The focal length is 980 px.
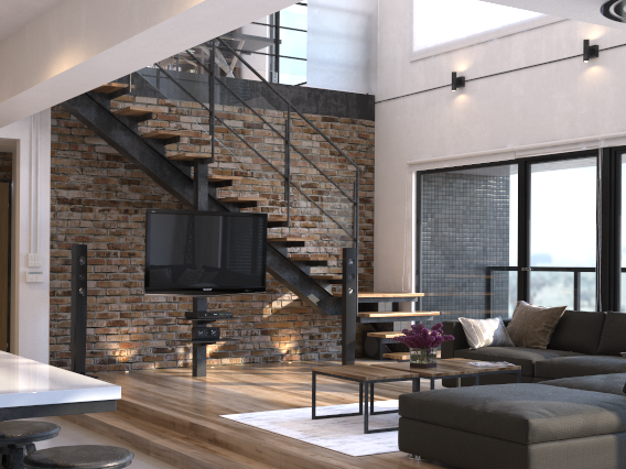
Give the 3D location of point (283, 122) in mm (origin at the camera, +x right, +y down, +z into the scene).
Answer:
(-274, -1056, 9280)

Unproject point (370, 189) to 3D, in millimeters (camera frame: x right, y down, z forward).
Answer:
(652, -500, 10992)

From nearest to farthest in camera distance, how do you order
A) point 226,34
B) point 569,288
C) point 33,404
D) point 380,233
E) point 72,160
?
point 33,404 → point 569,288 → point 72,160 → point 226,34 → point 380,233

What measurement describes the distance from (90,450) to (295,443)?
8.48ft

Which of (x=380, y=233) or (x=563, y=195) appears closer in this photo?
(x=563, y=195)

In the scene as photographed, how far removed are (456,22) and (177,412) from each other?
5132 mm

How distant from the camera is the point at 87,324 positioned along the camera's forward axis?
9.22m

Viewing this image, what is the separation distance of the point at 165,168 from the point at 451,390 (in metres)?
4.73

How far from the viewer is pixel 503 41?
9298 mm

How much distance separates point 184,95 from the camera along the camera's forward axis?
8.75 meters

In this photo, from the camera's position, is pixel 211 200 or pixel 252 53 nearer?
pixel 211 200

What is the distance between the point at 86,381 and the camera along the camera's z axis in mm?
2841

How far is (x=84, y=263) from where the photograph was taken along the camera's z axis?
881cm

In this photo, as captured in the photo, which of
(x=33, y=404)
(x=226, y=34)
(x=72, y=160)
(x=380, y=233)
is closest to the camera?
(x=33, y=404)

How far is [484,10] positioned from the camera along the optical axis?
31.2 ft

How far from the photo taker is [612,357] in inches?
279

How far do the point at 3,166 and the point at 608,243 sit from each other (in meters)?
6.33

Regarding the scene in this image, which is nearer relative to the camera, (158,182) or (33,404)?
(33,404)

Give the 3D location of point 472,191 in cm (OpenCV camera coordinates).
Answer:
(159, -43, 971)

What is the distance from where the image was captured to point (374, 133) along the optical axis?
11.0m

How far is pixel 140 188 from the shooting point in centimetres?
953

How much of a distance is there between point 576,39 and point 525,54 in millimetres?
629

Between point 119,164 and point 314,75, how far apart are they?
2.42 m
